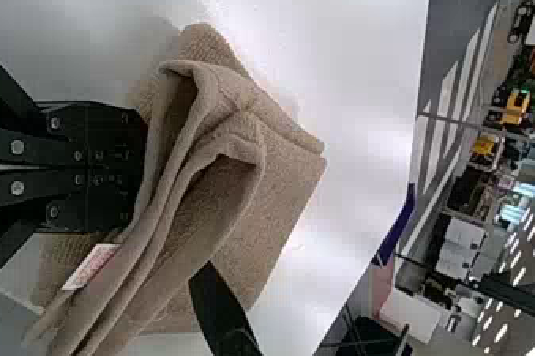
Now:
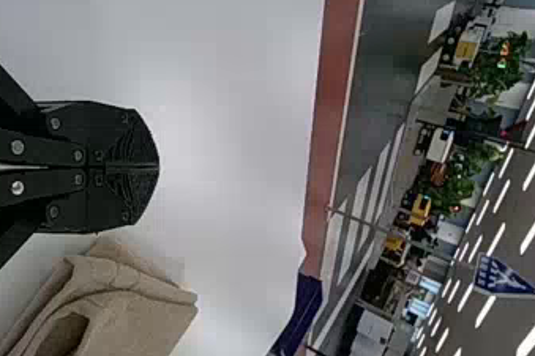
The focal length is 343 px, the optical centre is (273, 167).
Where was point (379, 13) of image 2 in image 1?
out of view
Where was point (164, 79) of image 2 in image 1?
out of view
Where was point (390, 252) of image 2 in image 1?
[479, 157]
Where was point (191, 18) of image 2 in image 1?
out of view
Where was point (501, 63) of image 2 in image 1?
out of view
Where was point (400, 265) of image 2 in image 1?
[491, 170]
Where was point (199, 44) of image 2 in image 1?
out of view
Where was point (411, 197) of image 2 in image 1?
[504, 94]
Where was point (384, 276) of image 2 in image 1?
[472, 183]
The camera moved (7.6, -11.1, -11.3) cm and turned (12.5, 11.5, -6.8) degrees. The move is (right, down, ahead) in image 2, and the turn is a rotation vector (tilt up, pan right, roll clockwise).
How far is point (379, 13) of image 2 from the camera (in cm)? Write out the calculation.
In image 1: out of view, so can't triangulate
Depth ≈ 336.1 cm
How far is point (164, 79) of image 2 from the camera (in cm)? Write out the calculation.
In image 1: out of view, so can't triangulate
Depth ≈ 31.9 cm
